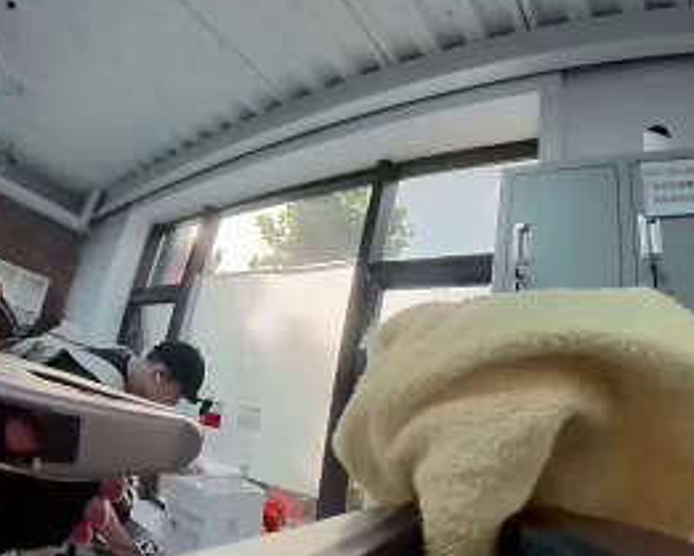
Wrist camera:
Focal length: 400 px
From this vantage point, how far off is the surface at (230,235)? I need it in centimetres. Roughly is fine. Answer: 309
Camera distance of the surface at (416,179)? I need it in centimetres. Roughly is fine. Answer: 214
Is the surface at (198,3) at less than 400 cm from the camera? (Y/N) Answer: Y
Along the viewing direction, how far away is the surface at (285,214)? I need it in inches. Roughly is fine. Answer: 108
